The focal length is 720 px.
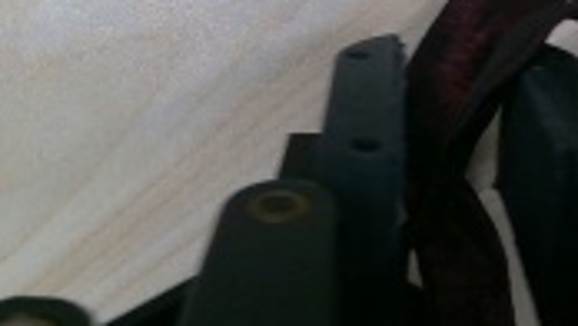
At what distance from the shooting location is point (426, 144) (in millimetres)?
94

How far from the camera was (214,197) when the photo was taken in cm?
12.4

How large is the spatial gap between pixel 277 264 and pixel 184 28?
0.204 feet

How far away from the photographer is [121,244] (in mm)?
128

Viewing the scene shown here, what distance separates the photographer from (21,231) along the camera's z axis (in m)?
0.131

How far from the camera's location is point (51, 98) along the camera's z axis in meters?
0.126

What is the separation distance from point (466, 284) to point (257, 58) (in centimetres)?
4.9

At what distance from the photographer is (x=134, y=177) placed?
12.6 centimetres

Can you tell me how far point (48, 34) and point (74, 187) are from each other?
0.026 meters

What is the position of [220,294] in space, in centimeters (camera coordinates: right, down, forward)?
(-0.5, 1.1, 6.5)

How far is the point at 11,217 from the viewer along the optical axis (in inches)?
5.17

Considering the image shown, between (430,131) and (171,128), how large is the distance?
4.7 cm

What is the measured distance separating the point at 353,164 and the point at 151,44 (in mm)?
57

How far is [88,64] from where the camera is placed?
124mm

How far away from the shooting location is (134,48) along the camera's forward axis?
0.398 feet

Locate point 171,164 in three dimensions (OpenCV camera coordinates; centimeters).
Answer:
(-1.9, 0.0, 12.4)

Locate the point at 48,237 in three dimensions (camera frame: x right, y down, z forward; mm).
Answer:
(-40, 12, 131)
